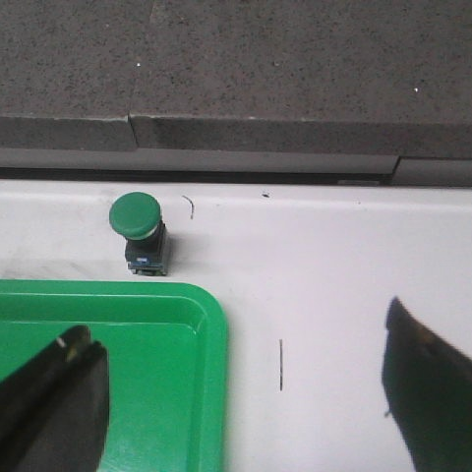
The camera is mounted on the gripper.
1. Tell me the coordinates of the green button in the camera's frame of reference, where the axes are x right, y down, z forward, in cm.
-7.0, -0.9, 35.3
